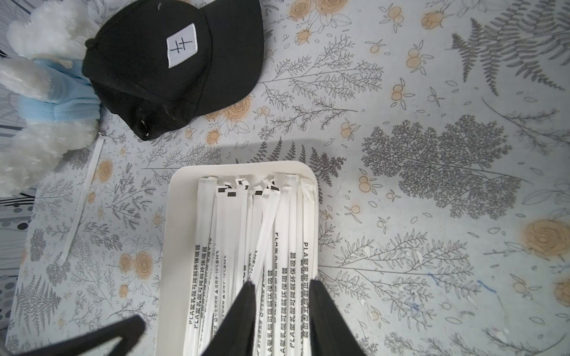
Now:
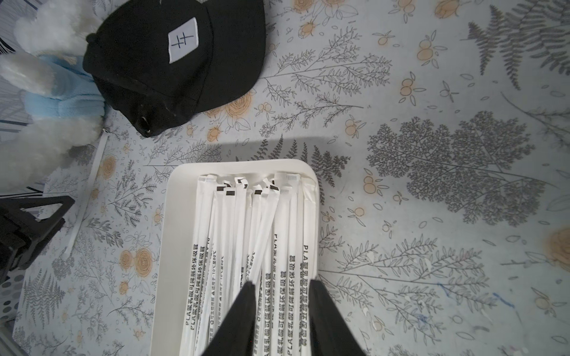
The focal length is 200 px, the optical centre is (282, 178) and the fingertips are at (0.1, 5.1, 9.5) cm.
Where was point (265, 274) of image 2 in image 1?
[267, 271]
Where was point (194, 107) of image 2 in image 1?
[193, 111]
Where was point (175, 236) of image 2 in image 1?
[176, 238]
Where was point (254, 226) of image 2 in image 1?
[255, 226]
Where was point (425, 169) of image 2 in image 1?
[415, 169]
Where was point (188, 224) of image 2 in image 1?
[189, 225]
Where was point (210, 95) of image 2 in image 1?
[210, 99]
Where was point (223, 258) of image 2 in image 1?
[226, 257]
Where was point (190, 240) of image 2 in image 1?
[192, 241]
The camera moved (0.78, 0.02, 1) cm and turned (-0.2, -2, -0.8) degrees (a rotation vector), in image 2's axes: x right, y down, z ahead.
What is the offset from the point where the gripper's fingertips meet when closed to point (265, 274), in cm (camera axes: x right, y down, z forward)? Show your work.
Same point in image 1: (267, 271)
Lens distortion: small
Corrected for the turn = (267, 271) rotated by (0.2, 2, 0.8) degrees = (273, 270)
Parallax in x = 273 - 265 = 8 px, too small to triangulate
Estimated depth ~ 21.8 cm
Right of the camera ~ -1.8 cm
Down from the camera ~ 9.8 cm
From the fingertips = (right, down, depth) - fingertips = (-1.8, 9.8, 21.8) - (0.1, 5.1, 9.5) = (-1.9, 4.7, 12.3) cm
Would the fingertips close on that exact spot? no
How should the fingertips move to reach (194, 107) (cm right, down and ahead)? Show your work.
Same point in image 1: (193, 111)
Lens distortion: small
Corrected for the turn = (193, 111) rotated by (0.2, 2, 0.8) degrees = (202, 110)
Parallax in x = 202 - 194 = 8 px, too small to triangulate
Estimated depth ~ 27.6 cm
Right of the camera ~ -12.1 cm
Down from the camera ~ -9.0 cm
From the fingertips = (right, down, depth) - fingertips = (-12.1, -9.0, 27.6) - (0.1, 5.1, 9.5) = (-12.2, -14.1, 18.1) cm
Would the fingertips close on that exact spot? no
